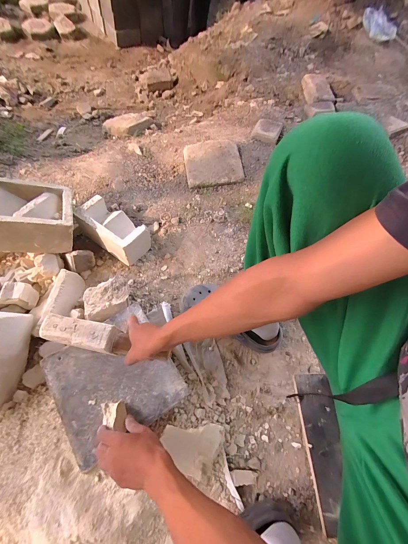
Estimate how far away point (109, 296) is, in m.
0.589
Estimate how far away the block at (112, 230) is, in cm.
75.3
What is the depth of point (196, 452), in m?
0.492
